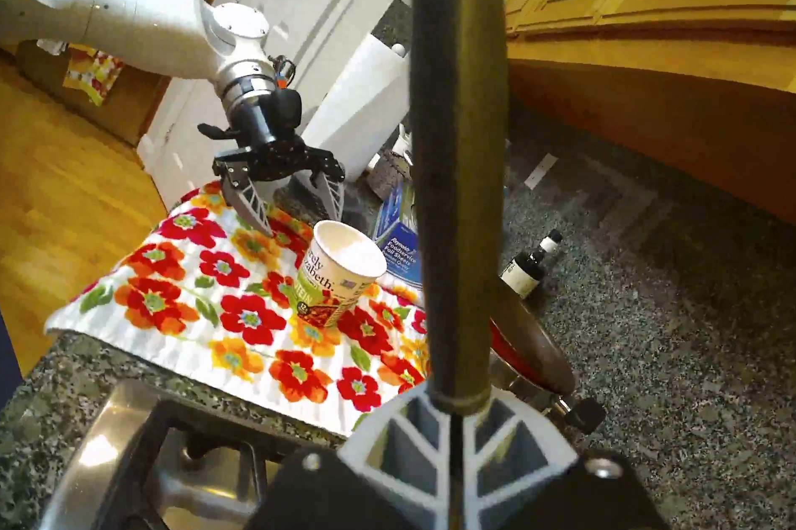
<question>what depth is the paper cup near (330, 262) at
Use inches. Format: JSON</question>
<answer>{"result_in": 16.3}</answer>
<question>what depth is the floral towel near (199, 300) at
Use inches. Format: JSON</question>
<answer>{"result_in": 14.4}</answer>
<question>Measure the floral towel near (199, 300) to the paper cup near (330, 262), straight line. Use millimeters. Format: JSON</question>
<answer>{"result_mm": 127}</answer>
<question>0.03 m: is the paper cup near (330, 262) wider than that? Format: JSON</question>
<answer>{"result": true}</answer>
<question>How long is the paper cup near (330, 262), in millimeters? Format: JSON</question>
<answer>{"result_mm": 114}</answer>
